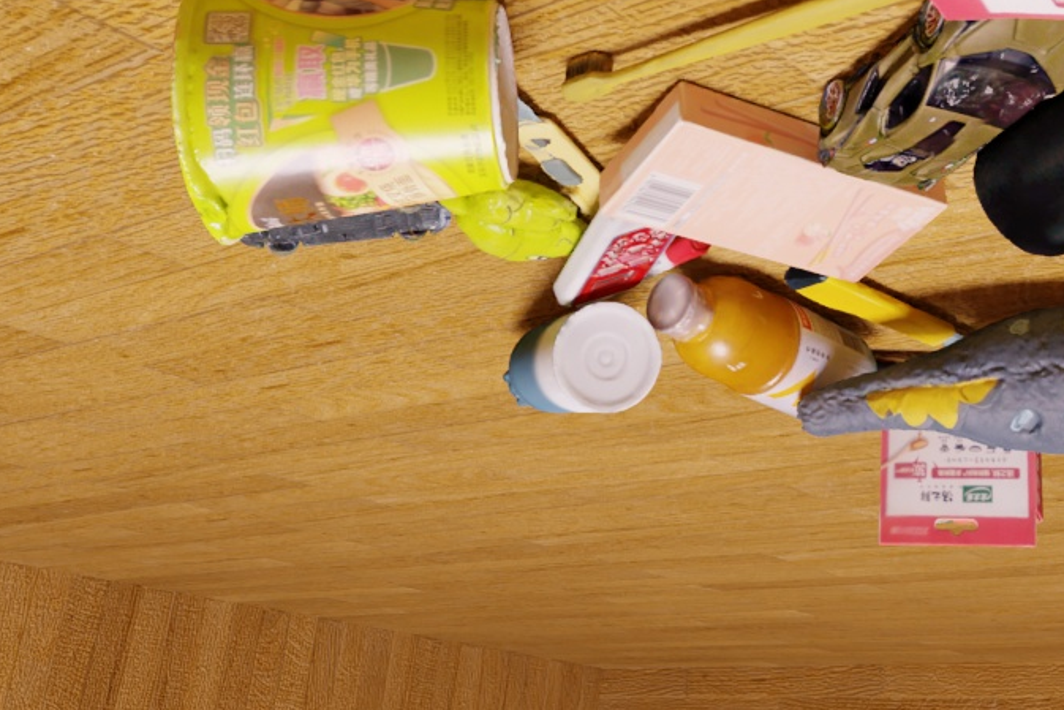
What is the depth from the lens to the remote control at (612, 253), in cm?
80.3
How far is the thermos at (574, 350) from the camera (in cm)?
92.7
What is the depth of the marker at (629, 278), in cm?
88.7
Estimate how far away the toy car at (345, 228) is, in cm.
79.4
